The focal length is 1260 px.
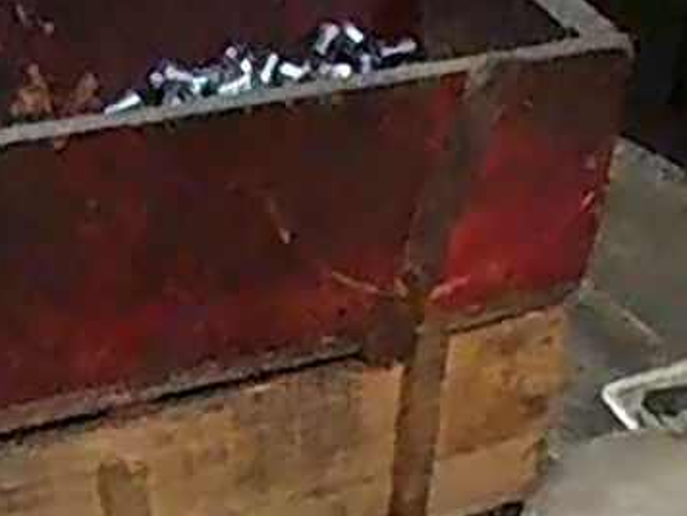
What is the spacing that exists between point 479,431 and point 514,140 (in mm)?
190

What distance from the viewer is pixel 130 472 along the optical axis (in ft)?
2.121

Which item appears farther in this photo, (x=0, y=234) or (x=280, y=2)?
(x=280, y=2)

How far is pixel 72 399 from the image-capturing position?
0.606 metres

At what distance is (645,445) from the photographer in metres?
0.646

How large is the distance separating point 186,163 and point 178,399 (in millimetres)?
138

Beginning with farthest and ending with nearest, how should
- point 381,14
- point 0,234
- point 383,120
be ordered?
point 381,14
point 383,120
point 0,234

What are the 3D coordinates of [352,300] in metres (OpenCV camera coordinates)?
(0.004, 0.022, 0.644)

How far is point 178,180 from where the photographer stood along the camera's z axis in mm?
565

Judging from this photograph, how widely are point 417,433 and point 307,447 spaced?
0.065 meters

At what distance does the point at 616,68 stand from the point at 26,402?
333 mm

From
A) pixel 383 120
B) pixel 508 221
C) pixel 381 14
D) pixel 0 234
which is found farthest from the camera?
pixel 381 14

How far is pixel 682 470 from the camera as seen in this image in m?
0.634

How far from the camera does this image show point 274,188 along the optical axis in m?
0.588

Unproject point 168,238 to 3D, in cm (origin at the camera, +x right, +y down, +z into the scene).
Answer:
(-8.1, -0.9, 58.1)

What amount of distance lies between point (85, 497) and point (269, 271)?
15.6cm

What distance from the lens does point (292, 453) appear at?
0.694 meters

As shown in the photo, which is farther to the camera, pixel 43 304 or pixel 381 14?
pixel 381 14

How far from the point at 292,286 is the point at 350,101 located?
0.098 m

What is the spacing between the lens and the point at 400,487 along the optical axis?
73.5cm

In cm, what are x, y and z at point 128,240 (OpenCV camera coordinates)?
(-9.8, -0.8, 57.2)

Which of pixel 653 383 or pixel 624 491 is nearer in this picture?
pixel 624 491

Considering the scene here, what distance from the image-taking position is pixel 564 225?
67.5 cm
